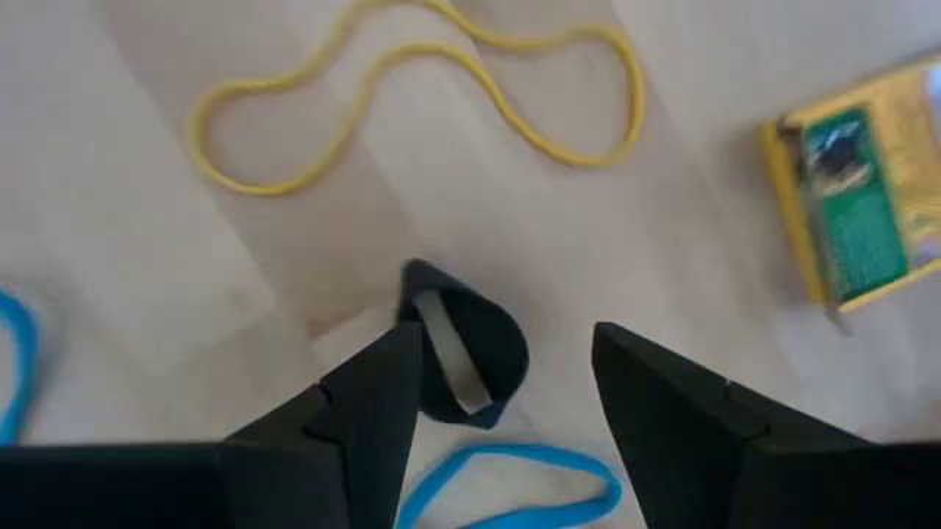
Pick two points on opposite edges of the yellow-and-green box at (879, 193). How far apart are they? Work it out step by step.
True size ~ 6.9 cm
Opposite edges: (847, 90), (907, 282)
Size in the image = sqrt((907 - 847)**2 + (282 - 90)**2) = 201 px
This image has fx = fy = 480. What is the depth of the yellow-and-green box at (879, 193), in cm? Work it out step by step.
Depth = focal length * true size / size in the image = 480 * 6.9 / 201 = 16.5 cm
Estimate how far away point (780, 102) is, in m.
0.165
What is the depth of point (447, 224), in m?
0.153
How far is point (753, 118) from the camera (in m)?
0.164
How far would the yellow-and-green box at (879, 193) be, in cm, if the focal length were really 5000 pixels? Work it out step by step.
Depth = focal length * true size / size in the image = 5000 * 6.9 / 201 = 171.6 cm
